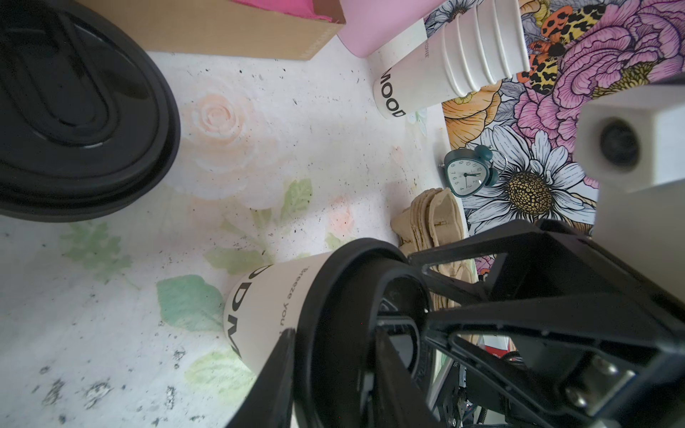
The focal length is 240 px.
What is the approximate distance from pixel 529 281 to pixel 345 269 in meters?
0.132

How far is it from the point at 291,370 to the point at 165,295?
4.32 inches

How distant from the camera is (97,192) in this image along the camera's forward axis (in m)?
0.108

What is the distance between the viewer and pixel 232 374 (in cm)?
16.5

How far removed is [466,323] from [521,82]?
671 millimetres

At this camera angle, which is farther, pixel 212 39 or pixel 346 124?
pixel 346 124

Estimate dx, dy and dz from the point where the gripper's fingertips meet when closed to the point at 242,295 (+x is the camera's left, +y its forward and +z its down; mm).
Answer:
(60, 59, 3)

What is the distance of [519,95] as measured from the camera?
1.878 feet

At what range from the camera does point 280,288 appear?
0.127 metres

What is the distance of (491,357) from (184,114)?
0.232 meters

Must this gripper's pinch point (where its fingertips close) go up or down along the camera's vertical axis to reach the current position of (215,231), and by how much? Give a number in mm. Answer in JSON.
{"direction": "up", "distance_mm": 35}

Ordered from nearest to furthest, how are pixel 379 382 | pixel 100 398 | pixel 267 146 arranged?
pixel 379 382 → pixel 100 398 → pixel 267 146

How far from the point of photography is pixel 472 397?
16.72 inches

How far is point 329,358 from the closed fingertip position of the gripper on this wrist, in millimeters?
6

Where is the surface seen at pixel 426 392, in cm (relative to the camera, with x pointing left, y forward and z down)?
(-4.6, 12.1, 8.7)

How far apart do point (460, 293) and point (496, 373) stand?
47 millimetres

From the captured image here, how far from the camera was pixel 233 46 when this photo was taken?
0.182 metres

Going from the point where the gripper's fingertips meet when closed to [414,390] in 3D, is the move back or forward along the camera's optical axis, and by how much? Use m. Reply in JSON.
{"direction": "back", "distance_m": 0.030}

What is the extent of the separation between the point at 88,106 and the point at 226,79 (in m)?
0.106

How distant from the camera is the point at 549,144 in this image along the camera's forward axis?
1.808 ft

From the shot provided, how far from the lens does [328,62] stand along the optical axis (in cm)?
28.0

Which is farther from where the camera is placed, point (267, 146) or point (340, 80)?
point (340, 80)

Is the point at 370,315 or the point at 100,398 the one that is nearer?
the point at 370,315

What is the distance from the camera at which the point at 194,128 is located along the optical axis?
16.8 centimetres

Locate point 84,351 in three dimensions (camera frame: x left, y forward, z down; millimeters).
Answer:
(124, 119, 67)

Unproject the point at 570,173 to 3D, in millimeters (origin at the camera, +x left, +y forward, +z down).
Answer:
(-528, 536, -71)

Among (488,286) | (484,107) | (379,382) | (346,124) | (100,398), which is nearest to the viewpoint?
(379,382)
